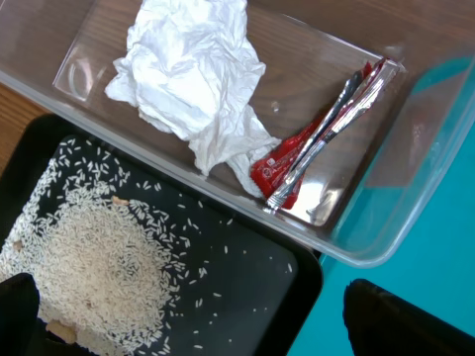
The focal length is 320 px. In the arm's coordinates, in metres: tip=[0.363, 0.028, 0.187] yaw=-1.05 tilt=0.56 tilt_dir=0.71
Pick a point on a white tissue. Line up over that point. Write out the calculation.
White tissue: at (190, 68)
Going straight down, the gripper lands at: (216, 238)
Error right in the picture ≈ -0.021 m
Error up in the picture ≈ 0.142 m
Picture right, in the arm's axes = (cos(yaw), sin(yaw)) = (cos(-1.05), sin(-1.05)) = (0.498, -0.867)
Picture up, in the arm's axes = (-sin(yaw), cos(yaw)) = (0.867, 0.498)
Move = error right × picture right + error up × picture up = -0.021 × (0.498, -0.867) + 0.142 × (0.867, 0.498) = (0.113, 0.089) m
Target = tip + move = (0.363, 0.028) + (0.113, 0.089) = (0.476, 0.117) m
Distance to move = √(0.113² + 0.089²) = 0.144 m
Lined up before moving (within 0.02 m)? 0.144 ≥ 0.02, so no
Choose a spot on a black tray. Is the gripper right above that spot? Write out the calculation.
Black tray: at (249, 277)
Going straight down, the gripper lands at: (216, 238)
Error right in the picture ≈ 0.029 m
Error up in the picture ≈ -0.033 m
Picture right, in the arm's axes = (cos(yaw), sin(yaw)) = (cos(-1.05), sin(-1.05)) = (0.498, -0.867)
Picture up, in the arm's axes = (-sin(yaw), cos(yaw)) = (0.867, 0.498)
Move = error right × picture right + error up × picture up = 0.029 × (0.498, -0.867) + (-0.033) × (0.867, 0.498) = (-0.014, -0.042) m
Target = tip + move = (0.363, 0.028) + (-0.014, -0.042) = (0.349, -0.014) m
Distance to move = √((-0.014)² + (-0.042)²) = 0.044 m
Lined up (within 0.02 m)? 0.044 ≥ 0.02, so no
